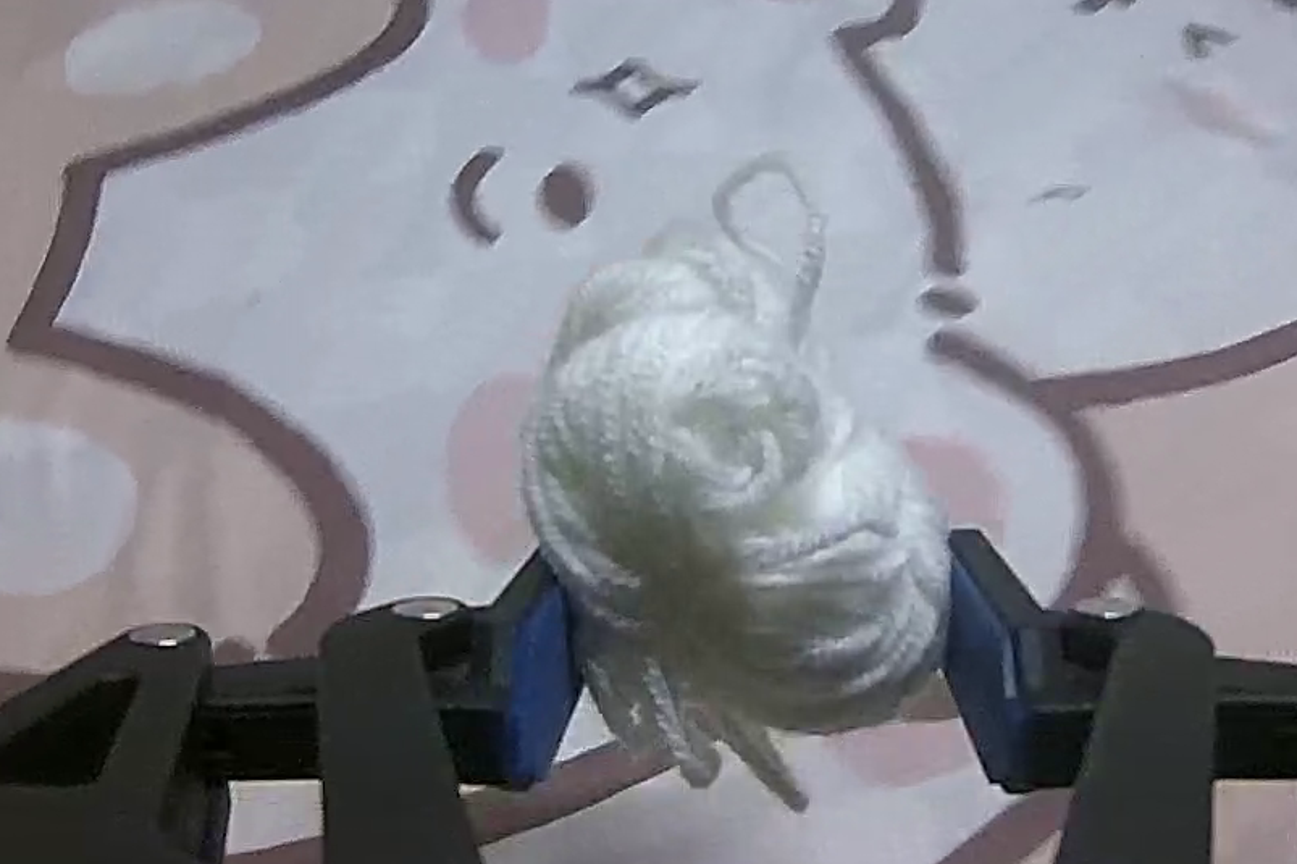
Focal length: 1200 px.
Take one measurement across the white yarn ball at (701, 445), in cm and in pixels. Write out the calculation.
Actual span ≈ 6.0 cm
Edge pixels: (625, 261), (819, 730)
Apparent span = √((819 − 625)² + (730 − 261)²) = 508 px
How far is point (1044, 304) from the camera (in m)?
0.339
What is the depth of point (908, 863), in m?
0.220
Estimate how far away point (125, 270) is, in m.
0.287
